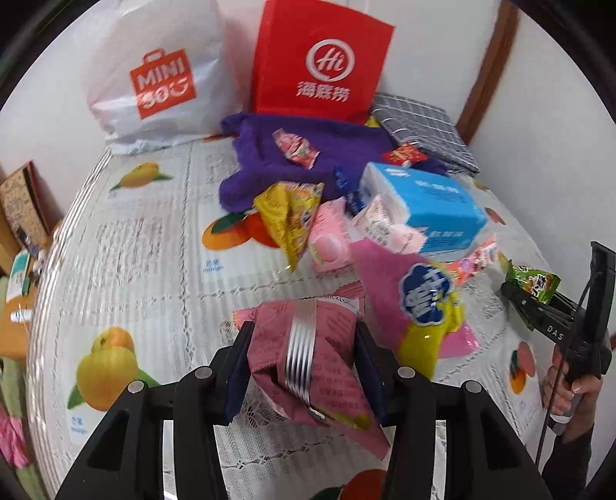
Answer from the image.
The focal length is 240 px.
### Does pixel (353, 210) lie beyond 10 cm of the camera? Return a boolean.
True

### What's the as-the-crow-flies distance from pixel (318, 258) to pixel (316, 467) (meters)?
0.159 m.

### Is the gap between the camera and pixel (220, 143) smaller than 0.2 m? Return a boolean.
False

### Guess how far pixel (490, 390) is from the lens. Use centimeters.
14.8 cm.

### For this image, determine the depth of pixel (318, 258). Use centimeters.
19.9 cm.

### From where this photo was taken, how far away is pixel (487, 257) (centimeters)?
22.2 cm.

